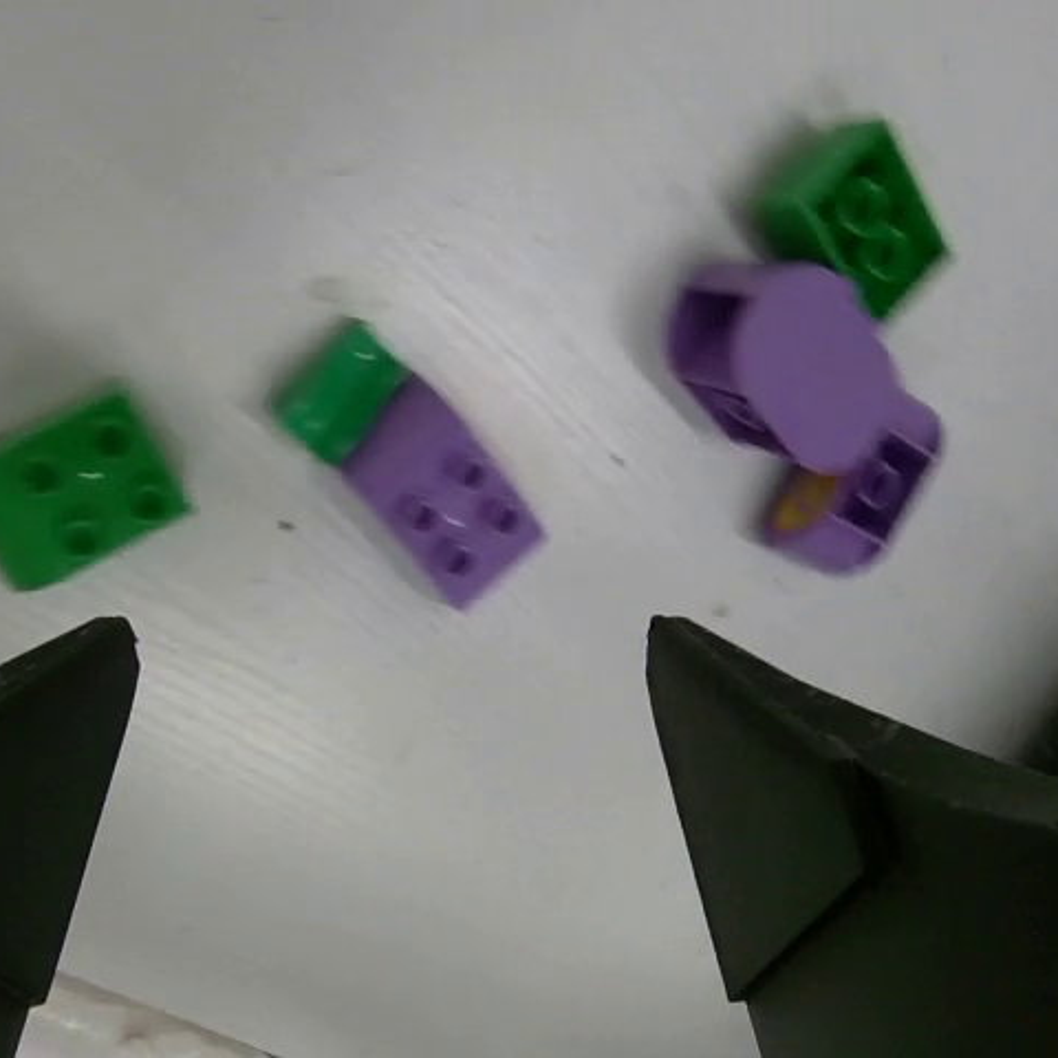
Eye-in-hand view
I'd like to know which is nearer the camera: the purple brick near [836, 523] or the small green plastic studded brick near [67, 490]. The small green plastic studded brick.
